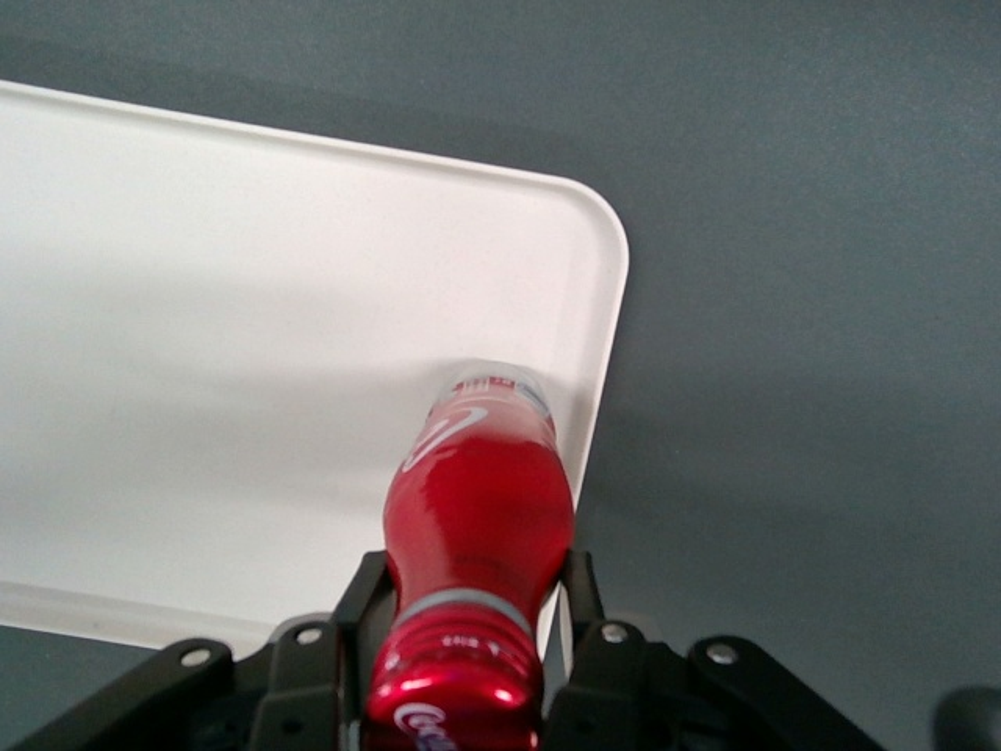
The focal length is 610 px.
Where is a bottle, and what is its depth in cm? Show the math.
Pixel: (470, 524)
Edges: (387, 556), (560, 572)
Apparent size = √((560 - 387)² + (572 - 556)²) = 174 px
Real size ≈ 4.0 cm
Distance = focal length × real size / apparent size = 610 × 4.0 / 174 = 14.0 cm
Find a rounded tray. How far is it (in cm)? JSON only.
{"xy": [235, 313], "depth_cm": 27.7}
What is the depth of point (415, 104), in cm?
25.3
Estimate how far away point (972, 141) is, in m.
0.254
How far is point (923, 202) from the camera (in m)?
0.261
